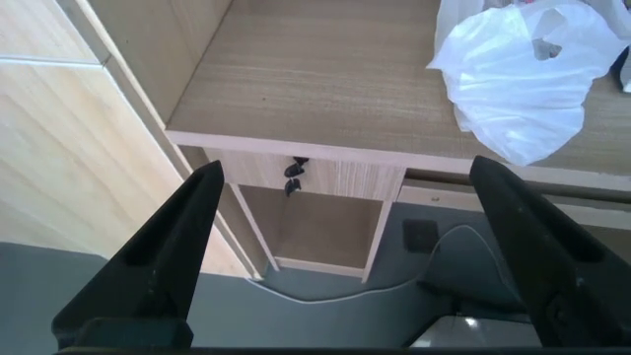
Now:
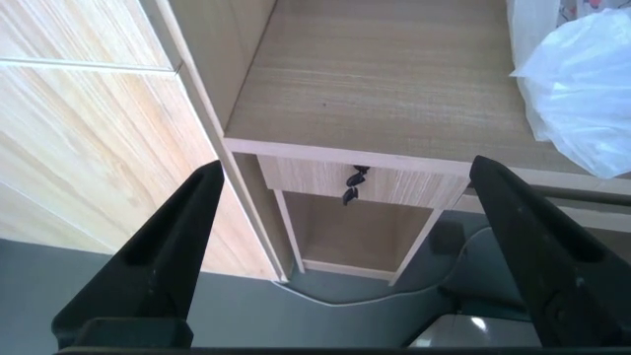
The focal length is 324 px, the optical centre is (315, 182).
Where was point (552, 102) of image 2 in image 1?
[463, 92]
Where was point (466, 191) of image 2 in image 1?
[406, 182]
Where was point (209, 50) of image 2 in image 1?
[143, 46]
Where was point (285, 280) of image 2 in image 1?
[259, 277]
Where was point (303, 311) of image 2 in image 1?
[276, 308]
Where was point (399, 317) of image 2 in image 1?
[371, 313]
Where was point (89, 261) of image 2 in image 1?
[67, 261]
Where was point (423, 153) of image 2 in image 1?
[352, 143]
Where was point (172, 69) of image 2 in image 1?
[98, 62]
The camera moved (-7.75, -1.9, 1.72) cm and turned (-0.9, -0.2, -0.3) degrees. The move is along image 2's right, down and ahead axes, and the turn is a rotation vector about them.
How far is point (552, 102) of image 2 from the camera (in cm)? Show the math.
Same point in image 1: (463, 92)
Lens distortion: small
Without the rotation = (463, 92) rotated by (0.9, 0.2, 0.3) degrees = (466, 87)
Parallax in x = 466 − 552 = -86 px
Pixels from centre = 466 − 315 = 151 px
Depth = (focal length × move right − pixels from centre × move ahead) ÷ parallax = (324 × (-7.75) − 151 × 1.72) ÷ (-86) = (-2511 − 259.72) ÷ (-86) = -2770.72 ÷ (-86) = 32.2 cm
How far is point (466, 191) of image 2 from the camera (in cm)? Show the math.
Same point in image 1: (406, 182)
Lens distortion: small
Without the rotation = (406, 182) rotated by (0.9, 0.2, 0.3) degrees = (407, 177)
Parallax in x = 407 − 466 = -59 px
Pixels from centre = 407 − 315 = 92 px
Depth = (focal length × move right − pixels from centre × move ahead) ÷ parallax = (324 × (-7.75) − 92 × 1.72) ÷ (-59) = (-2511 − 158.24) ÷ (-59) = -2669.24 ÷ (-59) = 45.2 cm
